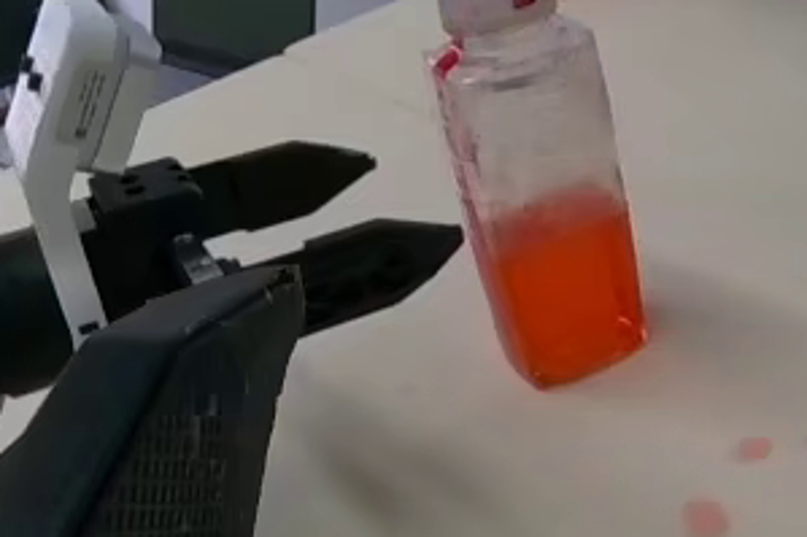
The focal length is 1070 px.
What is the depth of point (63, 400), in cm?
7.2
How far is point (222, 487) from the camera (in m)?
0.08
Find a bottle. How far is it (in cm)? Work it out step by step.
Location: (522, 90)
Opposite edges: (459, 183), (614, 147)
Span in pixels = √((614 - 459)² + (183 - 147)²) = 159 px
Real span ≈ 5.5 cm
Depth = focal length × real span / span in pixels = 1070 × 5.5 / 159 = 37.0 cm
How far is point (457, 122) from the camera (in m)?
0.35
